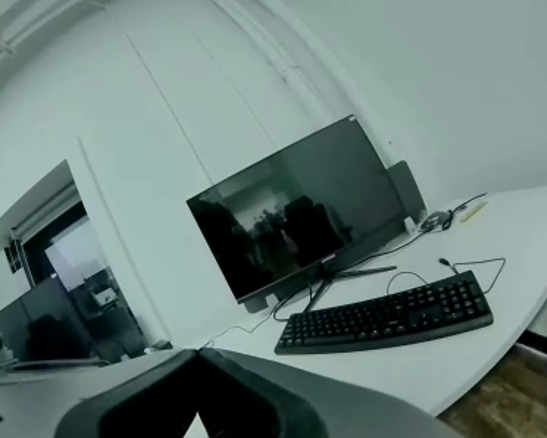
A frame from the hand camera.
### the depth at the keyboard located at (388, 312)? A rough figure will do.
about 439 mm

### Tell me the distance between the spot at pixel (130, 240) and the spot at pixel (249, 85). A rough figure will do.
about 894 mm

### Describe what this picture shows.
A tilted view of a white desk against a white wall, with a black monitor, a black keyboard and some loose cables on it, and an opening at the left showing more screens.

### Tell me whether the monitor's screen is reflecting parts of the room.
Yes, it shows reflections.

### depth of the spot at pixel (249, 85) relative to the spot at pixel (130, 240), how much more
A rough figure will do.
about 163 mm

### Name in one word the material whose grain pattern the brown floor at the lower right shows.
Wood

